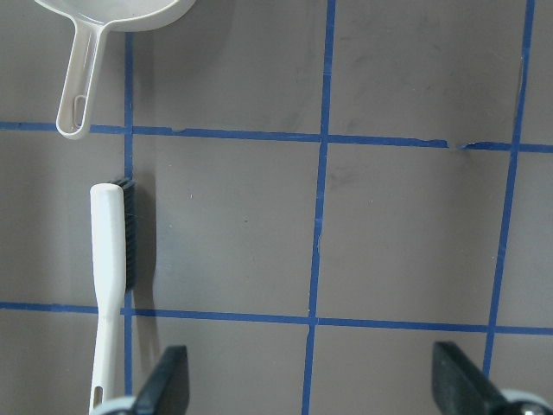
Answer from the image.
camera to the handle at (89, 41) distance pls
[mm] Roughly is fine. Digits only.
474
